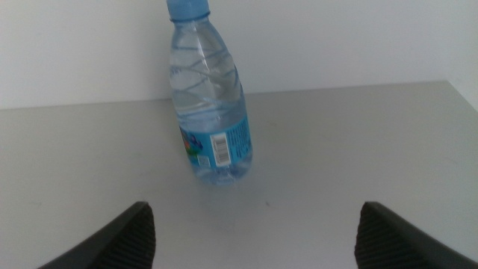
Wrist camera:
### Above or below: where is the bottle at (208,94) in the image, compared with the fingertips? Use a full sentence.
The bottle at (208,94) appears above the fingertips in the image.

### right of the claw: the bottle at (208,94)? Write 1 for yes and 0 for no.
0

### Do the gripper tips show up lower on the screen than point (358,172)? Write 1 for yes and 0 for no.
1.

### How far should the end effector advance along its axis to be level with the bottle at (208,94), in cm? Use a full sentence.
Ignoring sideways offset, the bottle at (208,94) is ahead of the fingertips along the approach axis by 19.9 cm.

